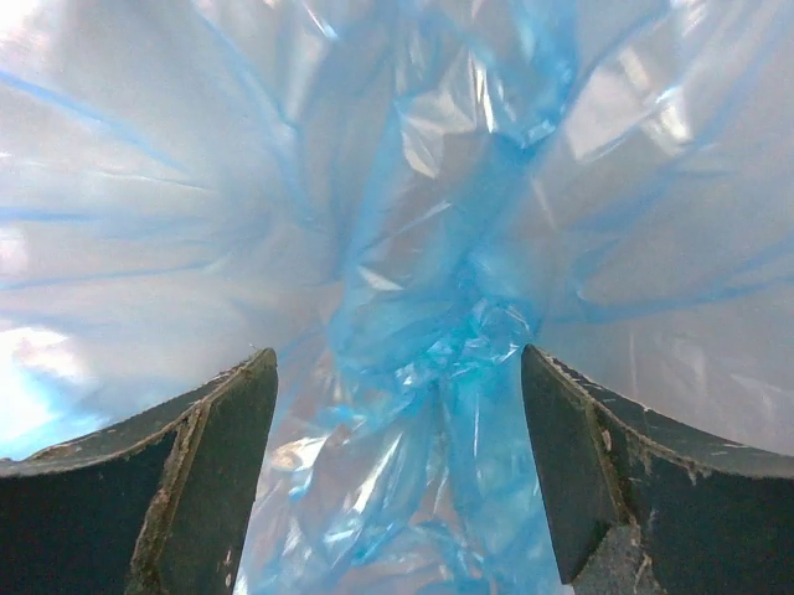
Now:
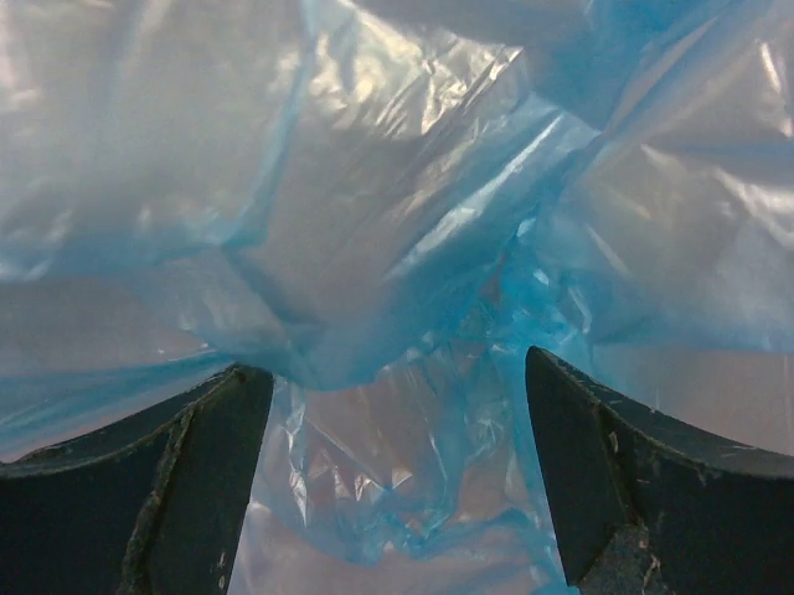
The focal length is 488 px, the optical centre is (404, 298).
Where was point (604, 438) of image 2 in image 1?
on the gripper
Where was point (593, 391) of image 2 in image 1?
on the gripper
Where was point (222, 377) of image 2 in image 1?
on the gripper
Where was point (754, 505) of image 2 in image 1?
on the gripper
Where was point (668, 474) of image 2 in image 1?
on the gripper
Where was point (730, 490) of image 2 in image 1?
on the gripper
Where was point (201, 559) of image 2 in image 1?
on the gripper
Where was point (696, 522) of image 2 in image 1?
on the gripper
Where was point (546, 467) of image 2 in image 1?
on the gripper
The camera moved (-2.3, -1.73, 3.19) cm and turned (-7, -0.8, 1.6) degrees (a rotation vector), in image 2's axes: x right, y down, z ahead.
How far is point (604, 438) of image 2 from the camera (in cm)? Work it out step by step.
In image 1: it moves with the camera, so can't triangulate
Estimated depth ≈ 9.2 cm
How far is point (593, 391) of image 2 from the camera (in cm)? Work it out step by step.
In image 1: it moves with the camera, so can't triangulate
Estimated depth ≈ 10.8 cm
